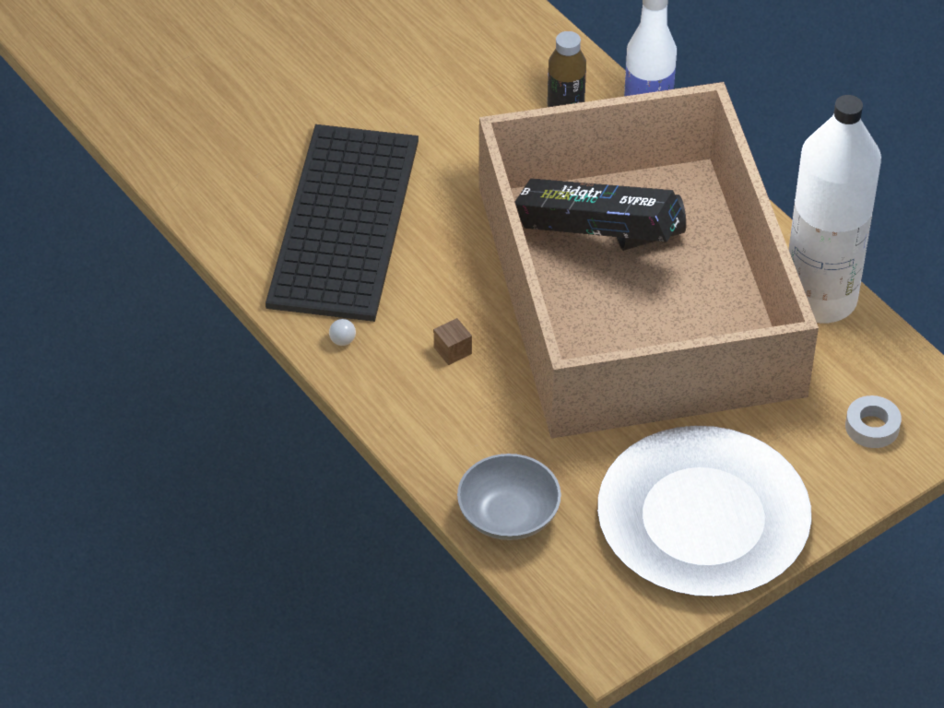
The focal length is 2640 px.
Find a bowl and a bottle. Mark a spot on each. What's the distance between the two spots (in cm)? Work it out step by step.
Bowl: pixel (509, 496), depth ≈ 291.5 cm
Bottle: pixel (566, 71), depth ≈ 323.3 cm
Gap in the image plane ≈ 50.8 cm
Depth gap = 323.3 - 291.5 = 31.8 cm
Distance = sqrt(gap in the image plane^2 + depth gap^2) = sqrt(50.8^2 + 31.8^2) = 59.9 cm
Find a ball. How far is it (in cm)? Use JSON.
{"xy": [342, 332], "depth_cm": 304.0}
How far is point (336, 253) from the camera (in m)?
3.135
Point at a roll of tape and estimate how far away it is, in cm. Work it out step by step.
Location: (868, 432)
Edge pixels: (846, 416), (898, 427)
Span in pixels = sqrt((898 - 846)^2 + (427 - 416)^2) = 53 px
Actual span ≈ 5.9 cm
Depth = focal length * actual span / span in pixels = 2640 * 5.9 / 53 = 293.9 cm
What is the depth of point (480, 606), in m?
3.632
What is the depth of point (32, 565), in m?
3.677
